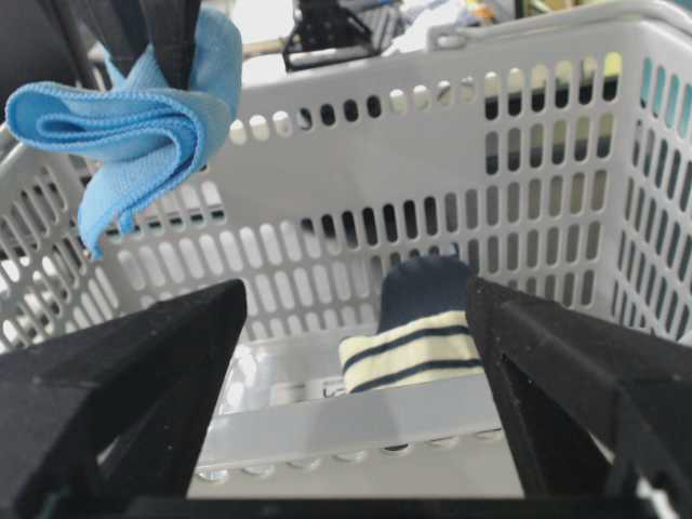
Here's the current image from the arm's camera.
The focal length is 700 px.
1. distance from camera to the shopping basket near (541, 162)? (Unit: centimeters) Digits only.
46.5
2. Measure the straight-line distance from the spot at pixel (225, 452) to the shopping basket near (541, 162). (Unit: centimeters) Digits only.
32.1
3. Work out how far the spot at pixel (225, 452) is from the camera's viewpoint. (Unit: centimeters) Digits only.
22.4
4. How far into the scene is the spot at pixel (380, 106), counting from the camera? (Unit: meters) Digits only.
0.443
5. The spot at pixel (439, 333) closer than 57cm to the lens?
Yes.
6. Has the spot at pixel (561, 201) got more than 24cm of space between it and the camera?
Yes.
